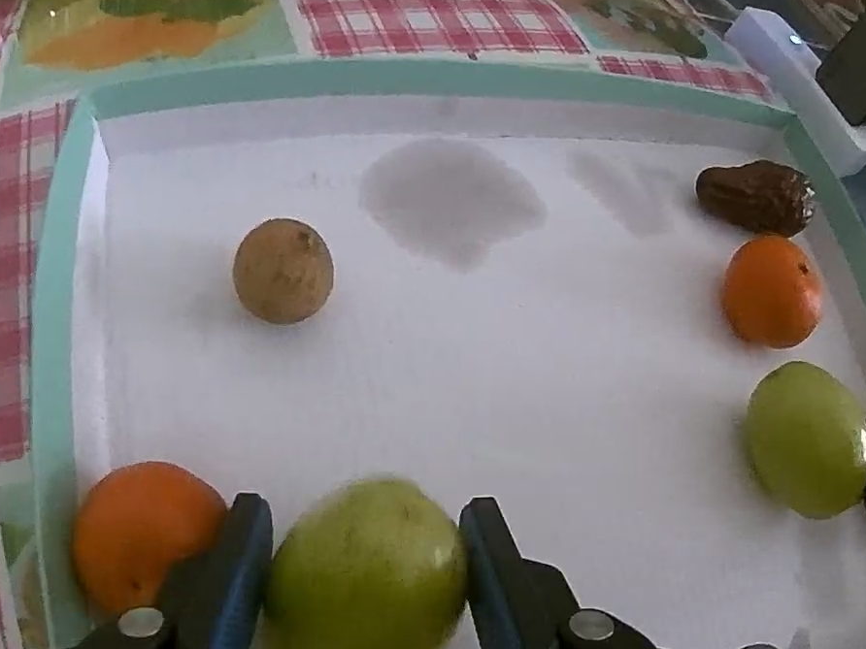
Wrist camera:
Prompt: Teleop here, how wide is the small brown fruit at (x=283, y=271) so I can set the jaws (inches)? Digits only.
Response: 1.0

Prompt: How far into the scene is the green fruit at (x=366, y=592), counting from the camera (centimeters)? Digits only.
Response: 9.2

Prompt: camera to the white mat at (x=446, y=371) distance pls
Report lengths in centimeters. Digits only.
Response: 15.9

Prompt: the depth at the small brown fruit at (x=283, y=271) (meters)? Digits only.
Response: 0.140

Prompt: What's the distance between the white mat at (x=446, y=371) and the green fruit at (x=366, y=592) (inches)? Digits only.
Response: 3.1

